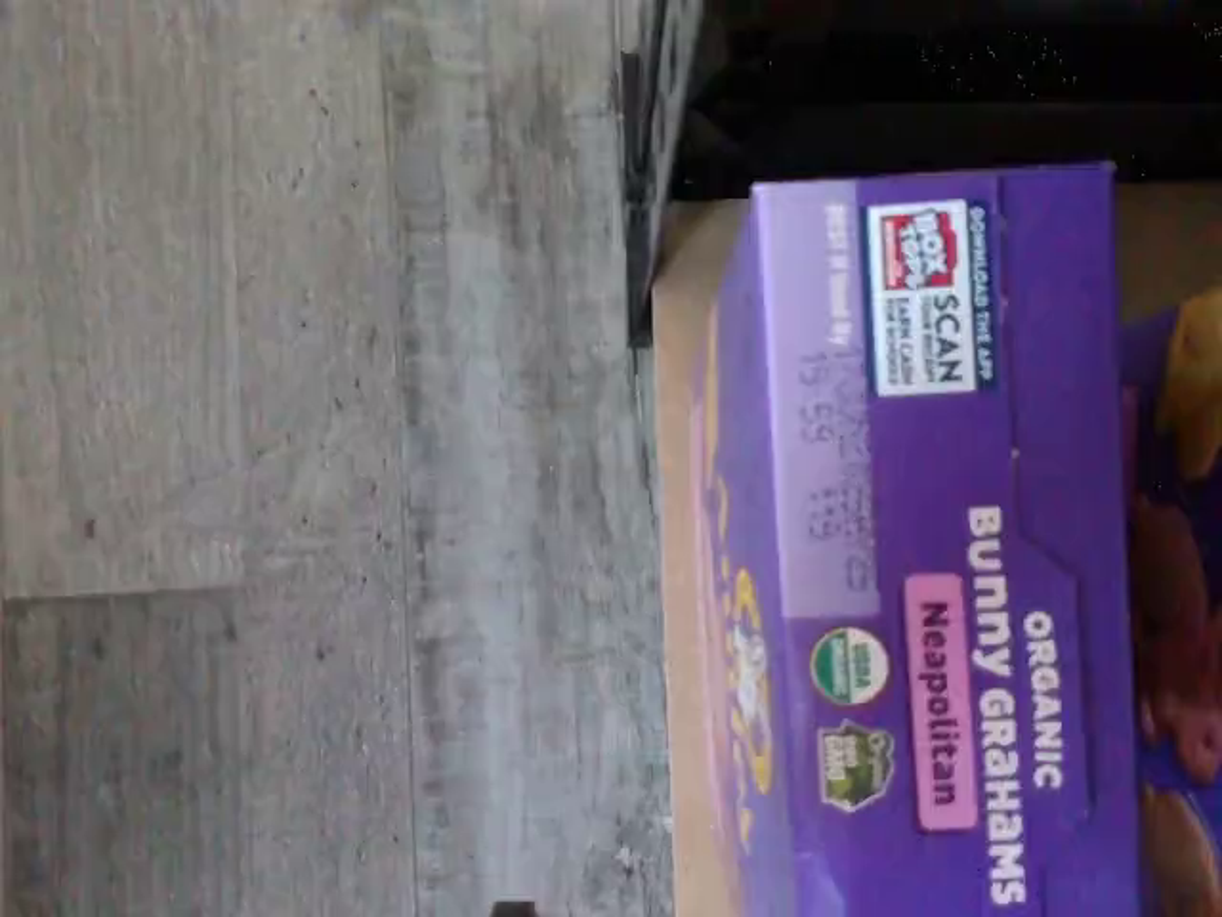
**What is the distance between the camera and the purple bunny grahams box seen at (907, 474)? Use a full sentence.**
From the lens, the purple bunny grahams box seen at (907, 474) is about 147 mm away.

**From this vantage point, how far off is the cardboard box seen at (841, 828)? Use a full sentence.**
Seen from the camera, the cardboard box seen at (841, 828) lies at a depth of 145 mm.

